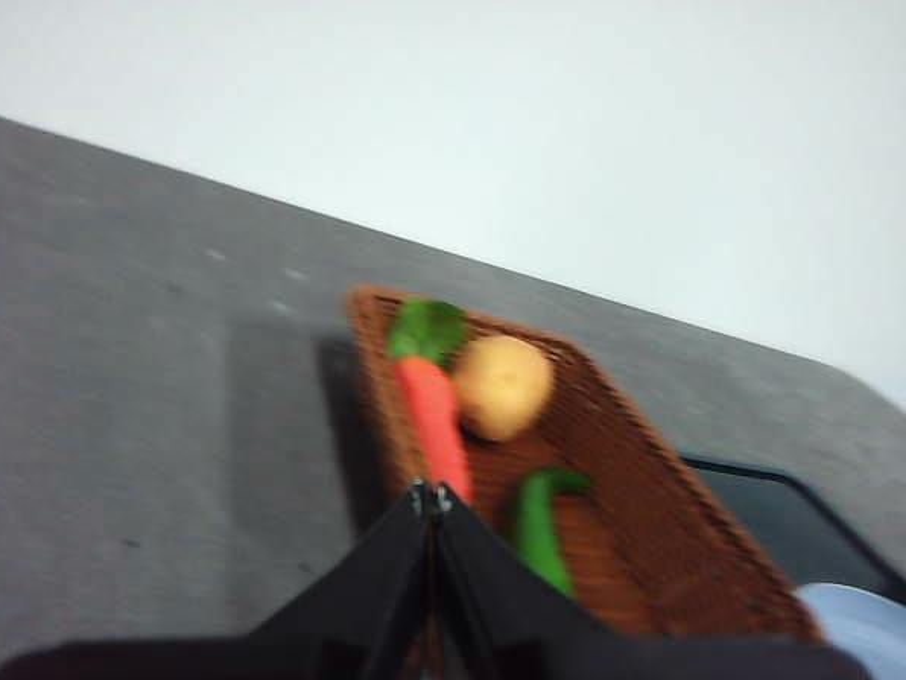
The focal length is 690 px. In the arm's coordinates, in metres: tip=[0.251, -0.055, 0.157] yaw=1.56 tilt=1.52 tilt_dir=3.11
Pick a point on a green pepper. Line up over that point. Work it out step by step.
Green pepper: pixel (540, 525)
Going straight down, the gripper lands: below the picture
Offset right in the picture ≈ 0.095 m
Offset up in the picture ≈ 0.162 m
Picture right, in the arm's axes = (cos(yaw), sin(yaw)) = (cos(1.56), sin(1.56)) = (0.011, 1.000)
Picture up, in the arm's axes = (-sin(yaw), cos(yaw)) = (-1.000, 0.011)
Move = offset right × picture right + offset up × picture up = 0.095 × (0.011, 1.000) + 0.162 × (-1.000, 0.011) = (-0.161, 0.097) m
Goal = tip + move = (0.251, -0.055) + (-0.161, 0.097) = (0.090, 0.042) m
Length of the move = √((-0.161)² + 0.097²) = 0.188 m
Lined up before moving (within 0.02 m)? 0.188 ≥ 0.02, so no
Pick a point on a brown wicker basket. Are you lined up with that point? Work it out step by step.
Brown wicker basket: pixel (693, 577)
Going straight down, the gripper lands: below the picture
Offset right in the picture ≈ 0.188 m
Offset up in the picture ≈ 0.175 m
Picture right, in the arm's axes = (cos(yaw), sin(yaw)) = (cos(1.56), sin(1.56)) = (0.011, 1.000)
Picture up, in the arm's axes = (-sin(yaw), cos(yaw)) = (-1.000, 0.011)
Move = offset right × picture right + offset up × picture up = 0.188 × (0.011, 1.000) + 0.175 × (-1.000, 0.011) = (-0.173, 0.190) m
Goal = tip + move = (0.251, -0.055) + (-0.173, 0.190) = (0.078, 0.135) m
Length of the move = √((-0.173)² + 0.190²) = 0.257 m
Lined up (within 0.02 m)? 0.257 ≥ 0.02, so no
